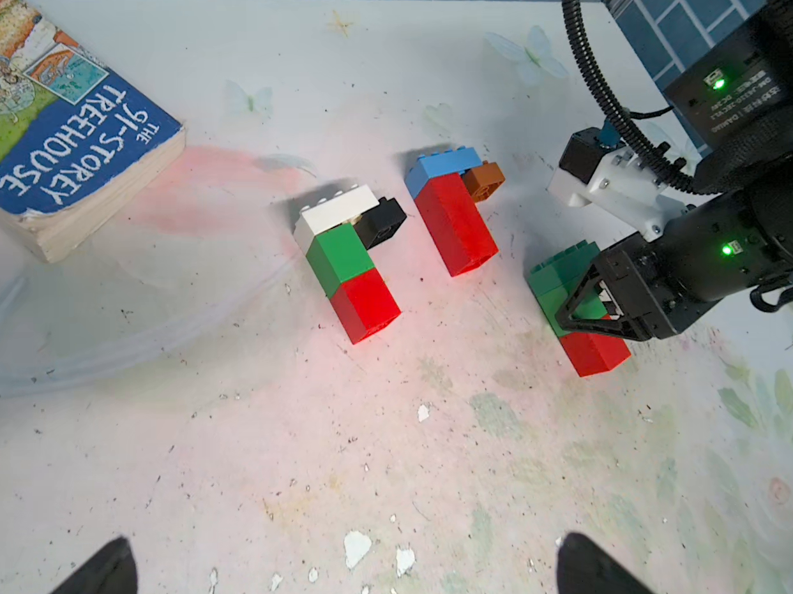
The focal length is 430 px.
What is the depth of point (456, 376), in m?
0.348
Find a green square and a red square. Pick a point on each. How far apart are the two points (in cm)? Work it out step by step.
Green square: at (336, 256), depth ≈ 31.6 cm
Red square: at (366, 307), depth ≈ 30.9 cm
Difference across the image ≈ 4.1 cm
Depth difference = 31.6 − 30.9 = 0.7 cm
Distance = √(difference across the image² + depth difference²) = √(4.1² + 0.7²) = 4.2 cm
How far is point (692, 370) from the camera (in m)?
0.437
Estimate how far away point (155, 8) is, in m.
0.379
